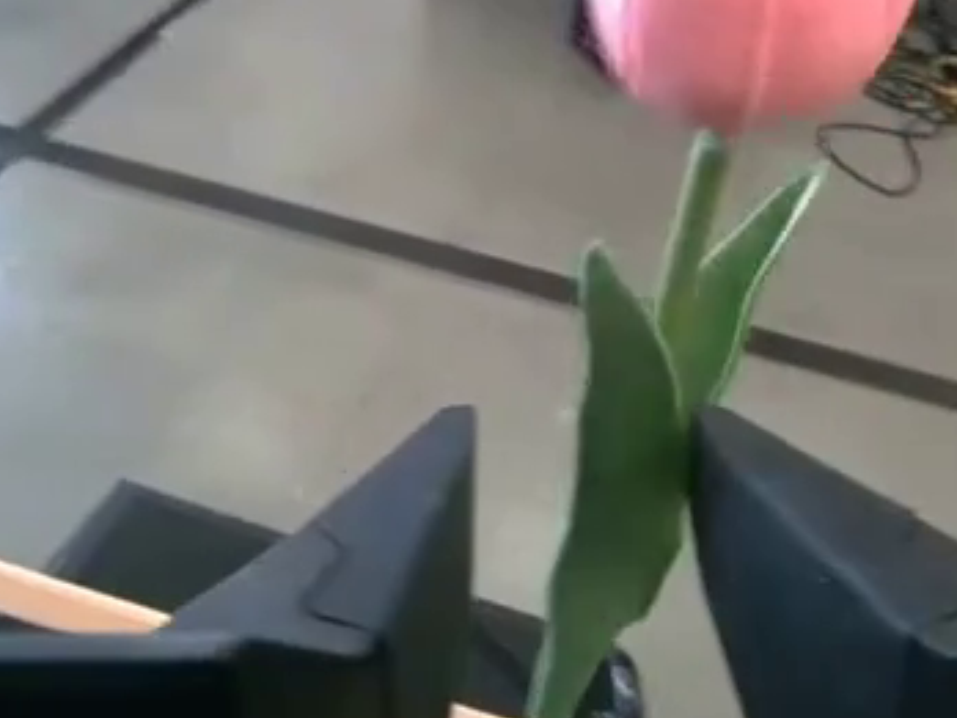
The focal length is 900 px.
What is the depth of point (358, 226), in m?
1.73
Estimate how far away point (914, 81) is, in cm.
229.1
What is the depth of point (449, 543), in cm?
7.9
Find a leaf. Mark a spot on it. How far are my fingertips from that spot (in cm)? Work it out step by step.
Where the fingertips would meet: at (604, 452), depth ≈ 10.9 cm
Leaf: at (628, 491), depth ≈ 10.7 cm
Ahead = object depth - fingertip depth = 10.7 - 10.9 = -0.2 cm
Right of the fingertips ≈ 0.3 cm
Down from the fingertips ≈ 0.4 cm
Distance = √(ahead² + right² + down²) = √((-0.2)² + 0.3² + 0.4²) = 0.5 cm
